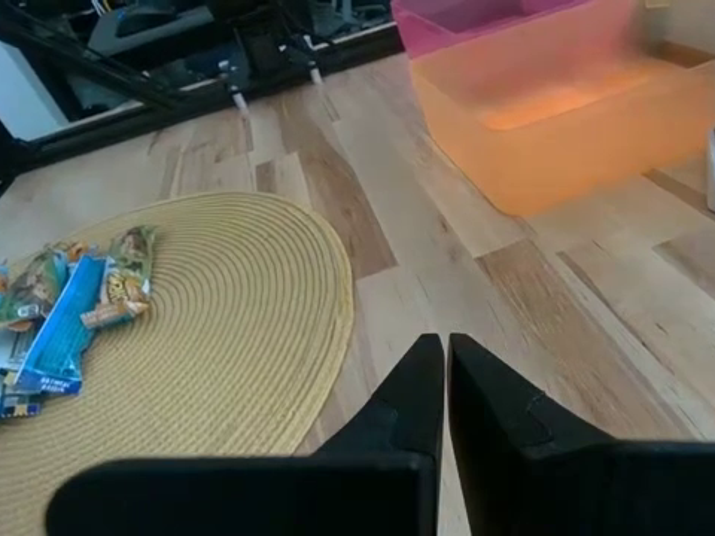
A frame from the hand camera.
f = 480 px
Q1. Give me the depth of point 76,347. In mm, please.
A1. approx. 323 mm

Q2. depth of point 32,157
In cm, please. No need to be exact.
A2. approx. 68 cm

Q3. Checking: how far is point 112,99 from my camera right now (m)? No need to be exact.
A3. approx. 0.78 m

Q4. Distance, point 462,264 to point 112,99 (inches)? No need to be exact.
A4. approx. 28 in

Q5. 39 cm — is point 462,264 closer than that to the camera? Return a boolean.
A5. true

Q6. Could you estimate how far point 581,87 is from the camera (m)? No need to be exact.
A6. approx. 0.44 m

